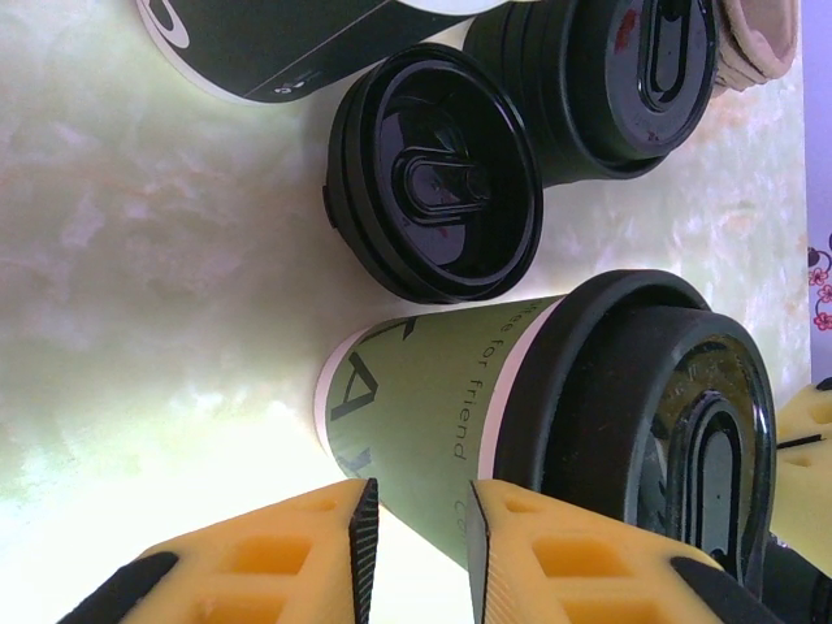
The side of the image the green-walled paper cup must move toward to reach the black lid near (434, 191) is the left.
In this shot, the vertical image direction of the black lid with respect to the green-walled paper cup is up.
Pushing the black lid to the green-walled paper cup moves it, in depth from the camera, closer
